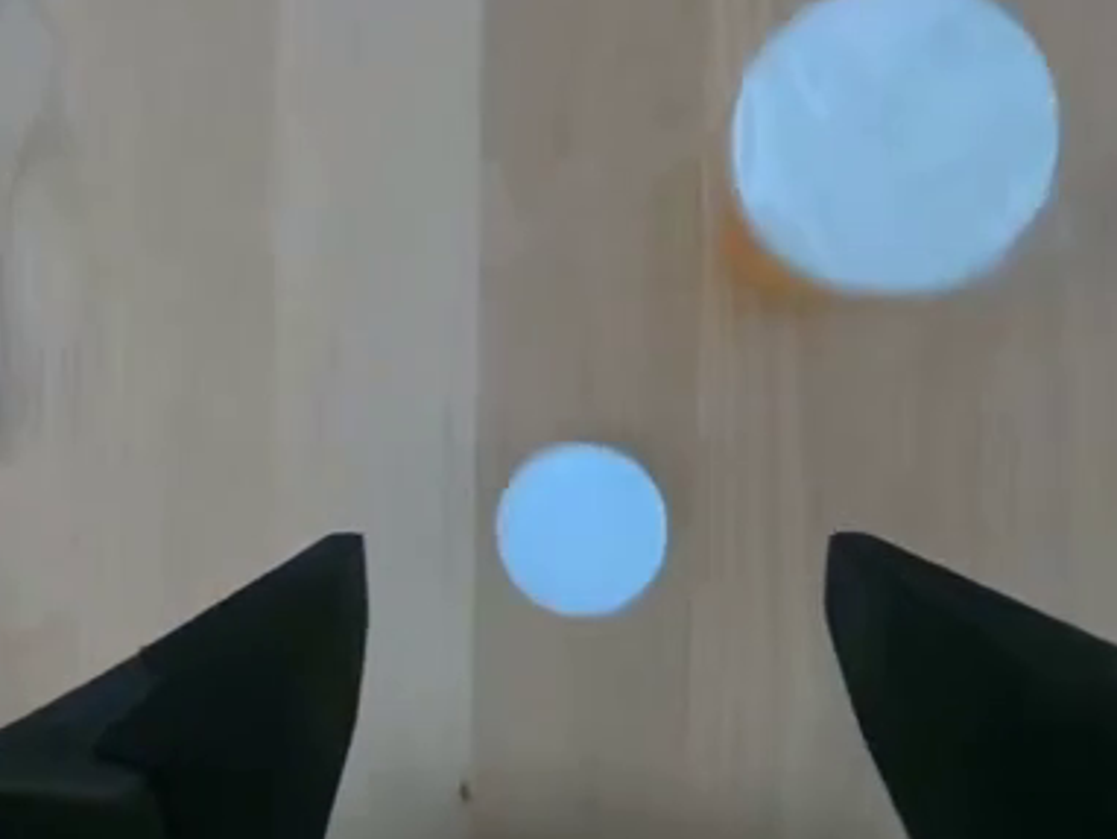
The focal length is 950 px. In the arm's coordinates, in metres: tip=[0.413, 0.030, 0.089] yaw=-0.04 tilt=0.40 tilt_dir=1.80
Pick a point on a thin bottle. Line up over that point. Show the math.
Thin bottle: at (580, 530)
Spot straight below the gripper: (609, 549)
Gap right in the image ~ -0.004 m
Gap up in the image ~ 0.002 m
Image right, in the arm's axes = (cos(yaw), sin(yaw)) = (cos(-0.04), sin(-0.04)) = (0.999, -0.040)
Image up, in the arm's axes = (-sin(yaw), cos(yaw)) = (0.040, 0.999)
Move = gap right * image right + gap up * image up = -0.004 * (0.999, -0.040) + 0.002 * (0.040, 0.999) = (-0.004, 0.002) m
New position = tip + move = (0.413, 0.030) + (-0.004, 0.002) = (0.409, 0.032) m
Distance to move = sqrt((-0.004)**2 + 0.002**2) = 0.004 m
Already lined up (within 0.02 m)? 0.004 < 0.02, so yes
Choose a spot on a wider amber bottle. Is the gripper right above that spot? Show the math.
Wider amber bottle: at (896, 130)
Spot straight below the gripper: (609, 549)
Gap right in the image ~ 0.041 m
Gap up in the image ~ 0.059 m
Image right, in the arm's axes = (cos(yaw), sin(yaw)) = (cos(-0.04), sin(-0.04)) = (0.999, -0.040)
Image up, in the arm's axes = (-sin(yaw), cos(yaw)) = (0.040, 0.999)
Move = gap right * image right + gap up * image up = 0.041 * (0.999, -0.040) + 0.059 * (0.040, 0.999) = (0.043, 0.057) m
New position = tip + move = (0.413, 0.030) + (0.043, 0.057) = (0.456, 0.087) m
Distance to move = sqrt(0.043**2 + 0.057**2) = 0.071 m
Lined up (within 0.02 m)? 0.071 >= 0.02, so no
